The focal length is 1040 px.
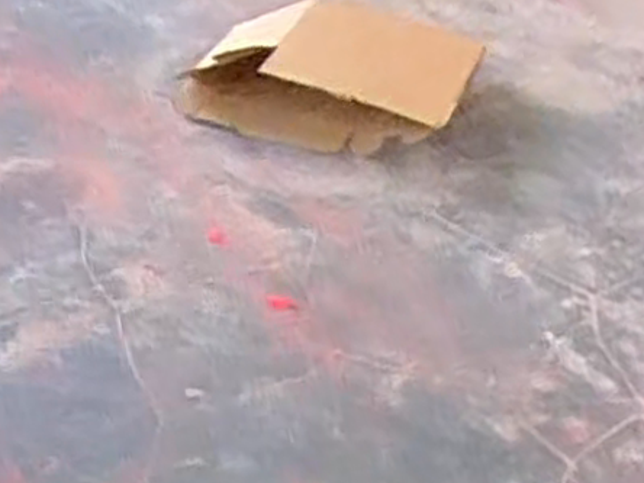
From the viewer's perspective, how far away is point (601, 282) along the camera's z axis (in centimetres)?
110.1

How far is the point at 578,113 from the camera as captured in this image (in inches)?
55.28

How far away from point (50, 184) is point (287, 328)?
36.1 centimetres

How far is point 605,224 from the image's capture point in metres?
1.195

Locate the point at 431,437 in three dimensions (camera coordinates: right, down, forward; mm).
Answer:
(92, 166, 883)

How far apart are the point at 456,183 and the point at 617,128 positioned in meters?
0.289

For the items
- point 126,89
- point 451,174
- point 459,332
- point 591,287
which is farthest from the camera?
point 126,89

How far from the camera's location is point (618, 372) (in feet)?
3.217

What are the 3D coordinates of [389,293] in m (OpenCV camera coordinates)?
(0.066, 0.052, 1.033)

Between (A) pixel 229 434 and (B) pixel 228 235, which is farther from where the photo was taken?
(B) pixel 228 235

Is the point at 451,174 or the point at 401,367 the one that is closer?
the point at 401,367

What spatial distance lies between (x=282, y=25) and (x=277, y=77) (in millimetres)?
120

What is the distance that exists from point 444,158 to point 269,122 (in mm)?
216

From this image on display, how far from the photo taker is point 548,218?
118.6 cm

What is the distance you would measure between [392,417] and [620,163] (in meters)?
0.573

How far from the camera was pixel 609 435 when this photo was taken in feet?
2.985

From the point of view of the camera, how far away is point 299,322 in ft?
3.243

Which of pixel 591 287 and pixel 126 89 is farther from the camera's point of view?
pixel 126 89

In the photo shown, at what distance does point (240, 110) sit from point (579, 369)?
539 millimetres

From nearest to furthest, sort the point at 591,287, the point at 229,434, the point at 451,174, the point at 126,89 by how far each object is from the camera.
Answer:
the point at 229,434 < the point at 591,287 < the point at 451,174 < the point at 126,89

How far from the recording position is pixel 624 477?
86.5 cm

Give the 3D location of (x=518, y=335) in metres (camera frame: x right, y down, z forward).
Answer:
(0.185, 0.089, 0.996)

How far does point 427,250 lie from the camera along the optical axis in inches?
43.39
